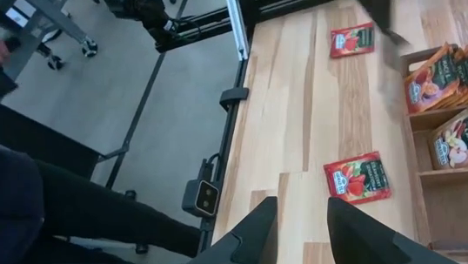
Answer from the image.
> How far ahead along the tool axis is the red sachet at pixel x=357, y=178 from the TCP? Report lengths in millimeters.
That'd be 241 mm.
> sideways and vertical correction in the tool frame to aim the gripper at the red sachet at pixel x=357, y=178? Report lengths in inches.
The gripper should go 3.8 in right and 3.9 in down.
